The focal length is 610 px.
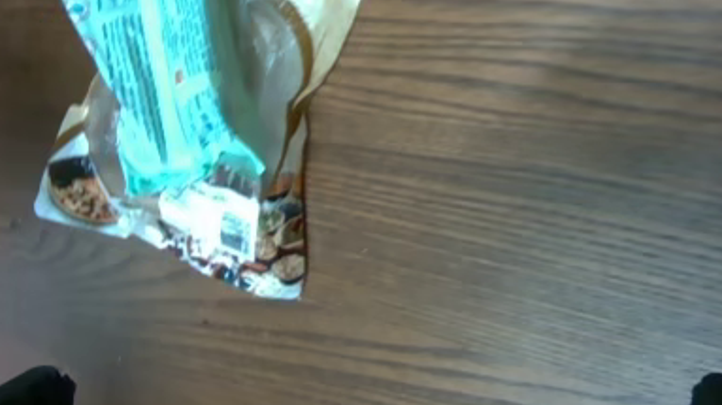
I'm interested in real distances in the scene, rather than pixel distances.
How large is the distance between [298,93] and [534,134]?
10.2cm

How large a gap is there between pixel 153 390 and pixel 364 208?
0.820 feet

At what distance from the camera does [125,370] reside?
45.2 centimetres

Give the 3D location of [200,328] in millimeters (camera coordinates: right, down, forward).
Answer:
(-98, 77, 385)

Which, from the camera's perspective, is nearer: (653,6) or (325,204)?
(653,6)

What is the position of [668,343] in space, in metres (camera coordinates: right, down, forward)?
(0.117, 0.054, 0.227)

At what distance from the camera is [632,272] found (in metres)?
0.23

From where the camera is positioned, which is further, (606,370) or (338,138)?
(338,138)

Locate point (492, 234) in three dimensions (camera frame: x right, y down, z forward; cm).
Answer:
(5.5, 1.3, 25.2)

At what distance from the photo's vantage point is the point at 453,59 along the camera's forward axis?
0.771 ft

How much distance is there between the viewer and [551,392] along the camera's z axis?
0.26 metres

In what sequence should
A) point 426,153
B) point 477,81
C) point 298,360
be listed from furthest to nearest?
1. point 298,360
2. point 426,153
3. point 477,81

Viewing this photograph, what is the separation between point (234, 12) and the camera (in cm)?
24.8

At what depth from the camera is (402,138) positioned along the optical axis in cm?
26.0

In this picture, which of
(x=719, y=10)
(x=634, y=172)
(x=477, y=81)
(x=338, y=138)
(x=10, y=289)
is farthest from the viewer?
(x=10, y=289)

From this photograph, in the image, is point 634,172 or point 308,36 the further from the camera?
point 308,36

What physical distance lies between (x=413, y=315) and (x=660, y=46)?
0.16 metres

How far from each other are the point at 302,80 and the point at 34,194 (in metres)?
0.27

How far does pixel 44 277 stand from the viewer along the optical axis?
47.0 cm

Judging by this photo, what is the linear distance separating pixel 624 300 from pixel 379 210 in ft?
0.36

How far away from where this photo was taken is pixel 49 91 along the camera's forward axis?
38.7 cm

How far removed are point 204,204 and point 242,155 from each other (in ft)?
0.18

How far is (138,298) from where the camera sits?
411mm
